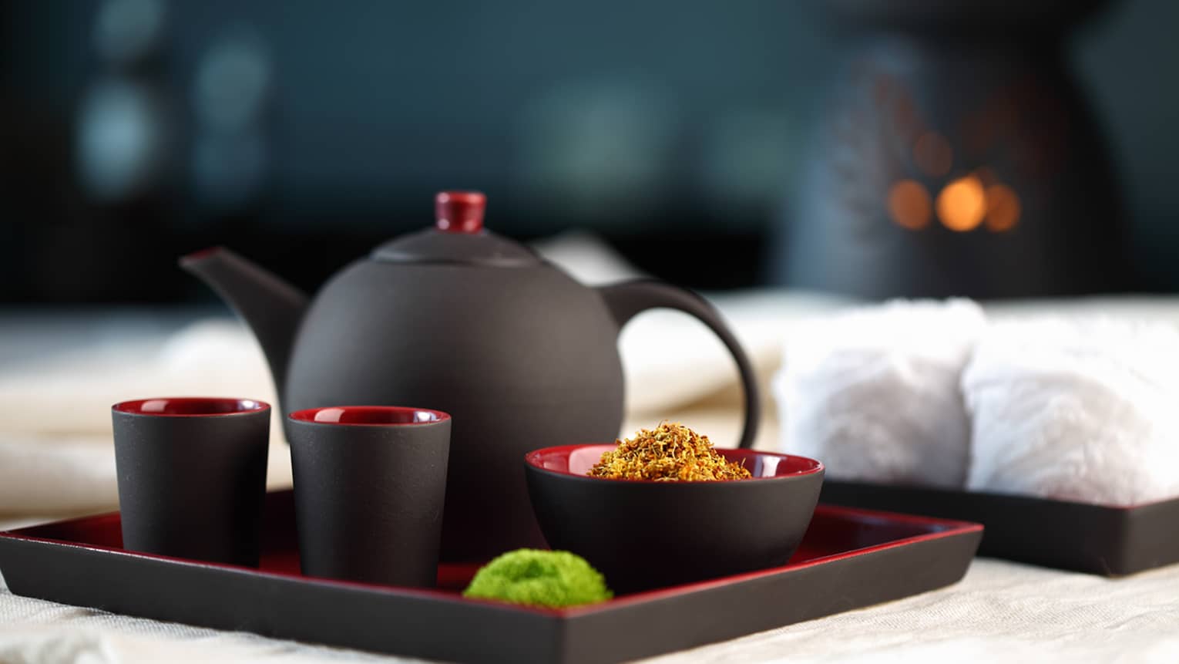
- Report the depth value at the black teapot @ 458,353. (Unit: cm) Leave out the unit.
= 84.4
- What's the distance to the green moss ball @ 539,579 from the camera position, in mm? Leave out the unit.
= 707
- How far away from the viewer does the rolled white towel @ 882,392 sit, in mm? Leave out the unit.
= 956
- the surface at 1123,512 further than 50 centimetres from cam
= Yep.
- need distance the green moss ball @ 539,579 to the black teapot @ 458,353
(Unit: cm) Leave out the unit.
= 16.0
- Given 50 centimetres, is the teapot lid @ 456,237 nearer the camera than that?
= Nope.
